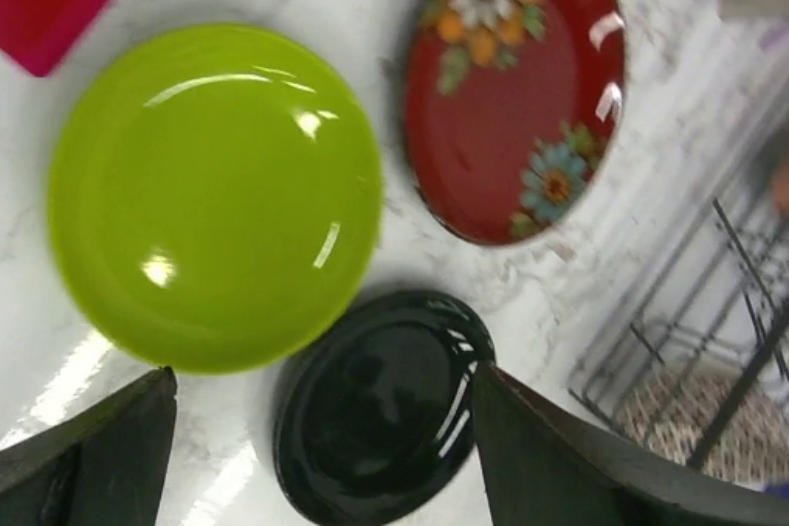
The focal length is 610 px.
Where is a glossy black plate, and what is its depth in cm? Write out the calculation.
Position in the image: (374, 418)
Edges: (289, 498), (480, 321)
Apparent span = √((480 - 289)² + (498 - 321)²) = 260 px
Physical span ≈ 14.7 cm
Depth = focal length × physical span / apparent span = 610 × 14.7 / 260 = 34.5 cm
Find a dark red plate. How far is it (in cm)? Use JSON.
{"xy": [515, 61], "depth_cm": 32.3}
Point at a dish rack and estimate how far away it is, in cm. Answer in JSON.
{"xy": [726, 301], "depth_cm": 52.4}
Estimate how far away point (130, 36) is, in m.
0.237
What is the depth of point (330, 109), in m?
0.274
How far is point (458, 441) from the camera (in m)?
0.385
